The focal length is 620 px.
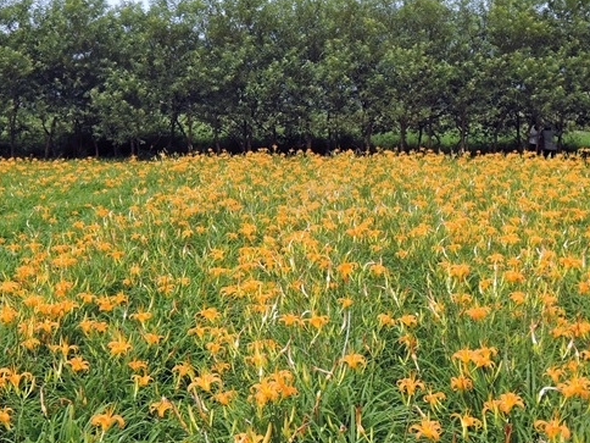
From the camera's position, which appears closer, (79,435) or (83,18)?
(79,435)

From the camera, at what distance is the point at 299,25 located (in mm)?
21997

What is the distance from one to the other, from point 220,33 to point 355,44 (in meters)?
5.04

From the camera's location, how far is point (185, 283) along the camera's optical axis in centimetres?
481

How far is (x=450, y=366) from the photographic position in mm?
3288

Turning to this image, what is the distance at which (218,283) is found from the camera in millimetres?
4984

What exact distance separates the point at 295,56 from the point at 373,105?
10.5ft

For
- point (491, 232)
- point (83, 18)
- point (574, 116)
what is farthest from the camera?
point (83, 18)

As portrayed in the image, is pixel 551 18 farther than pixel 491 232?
Yes

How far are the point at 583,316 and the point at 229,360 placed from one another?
2.11 meters

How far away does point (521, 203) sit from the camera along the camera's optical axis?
21.8 ft

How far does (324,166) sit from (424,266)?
6262 millimetres

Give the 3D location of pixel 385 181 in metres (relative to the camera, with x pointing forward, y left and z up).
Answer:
(8.87, -1.32, 0.59)

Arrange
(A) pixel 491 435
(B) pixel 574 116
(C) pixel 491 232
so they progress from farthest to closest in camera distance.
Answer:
(B) pixel 574 116
(C) pixel 491 232
(A) pixel 491 435

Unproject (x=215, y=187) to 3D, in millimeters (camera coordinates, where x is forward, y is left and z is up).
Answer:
(8916, 1122, 499)

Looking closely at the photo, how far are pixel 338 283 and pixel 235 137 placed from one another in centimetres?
2023

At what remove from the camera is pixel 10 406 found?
3.25 metres

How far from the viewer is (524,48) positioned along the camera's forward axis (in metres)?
20.0

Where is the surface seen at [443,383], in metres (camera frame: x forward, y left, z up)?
(3.16, -0.75, -0.81)

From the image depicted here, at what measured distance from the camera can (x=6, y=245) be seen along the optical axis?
24.4 ft

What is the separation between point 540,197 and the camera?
7212 mm

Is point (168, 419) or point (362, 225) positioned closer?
point (168, 419)

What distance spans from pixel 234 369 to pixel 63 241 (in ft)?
13.1
